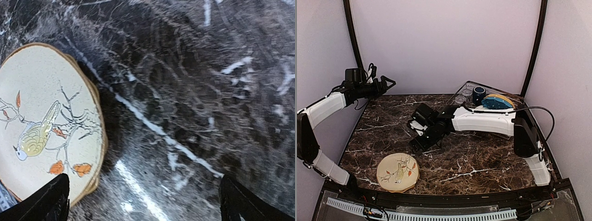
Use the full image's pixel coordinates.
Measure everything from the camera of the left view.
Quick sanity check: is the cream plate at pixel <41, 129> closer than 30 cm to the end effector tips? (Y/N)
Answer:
Y
